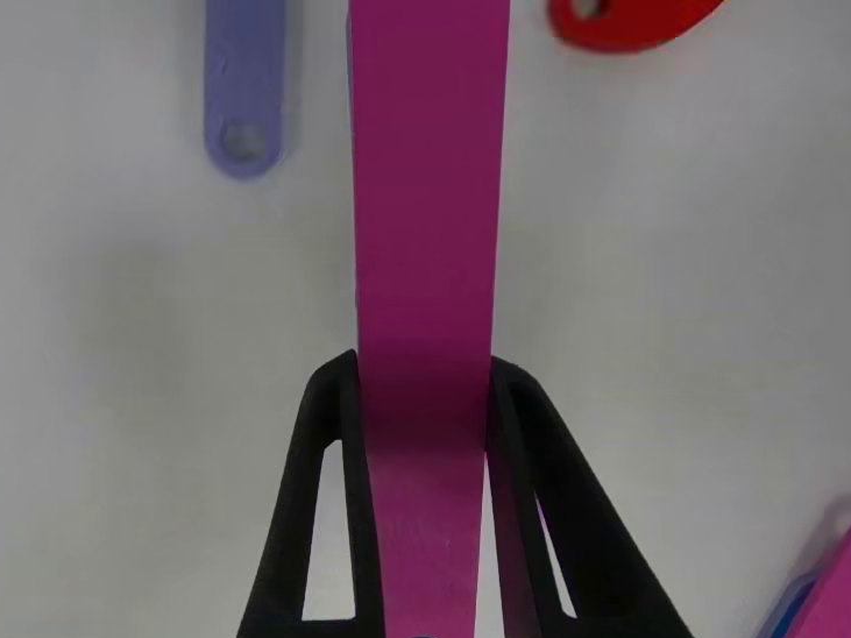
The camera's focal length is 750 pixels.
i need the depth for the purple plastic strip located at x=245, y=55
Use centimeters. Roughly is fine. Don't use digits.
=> Seventeen centimetres.
